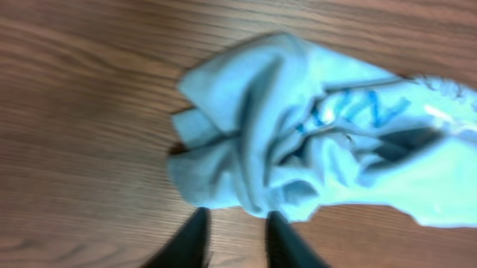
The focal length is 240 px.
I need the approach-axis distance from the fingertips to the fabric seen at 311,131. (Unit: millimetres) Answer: 79
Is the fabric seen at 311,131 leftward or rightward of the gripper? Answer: right
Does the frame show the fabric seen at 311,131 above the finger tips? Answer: yes
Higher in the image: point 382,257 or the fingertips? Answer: the fingertips
